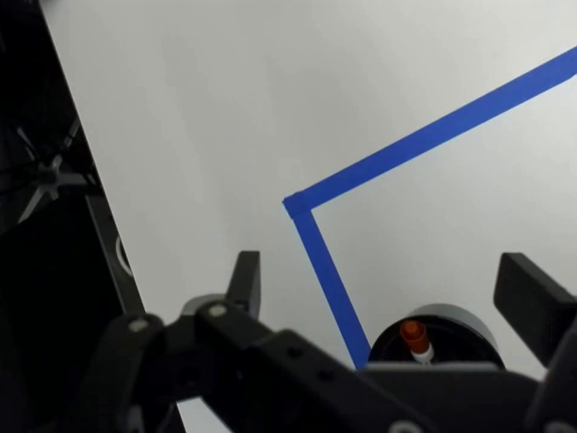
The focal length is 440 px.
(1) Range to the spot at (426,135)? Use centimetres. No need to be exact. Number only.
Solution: 43
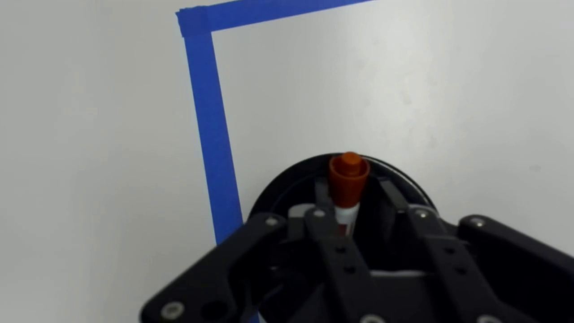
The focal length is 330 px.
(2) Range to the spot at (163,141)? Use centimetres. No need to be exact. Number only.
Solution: 28
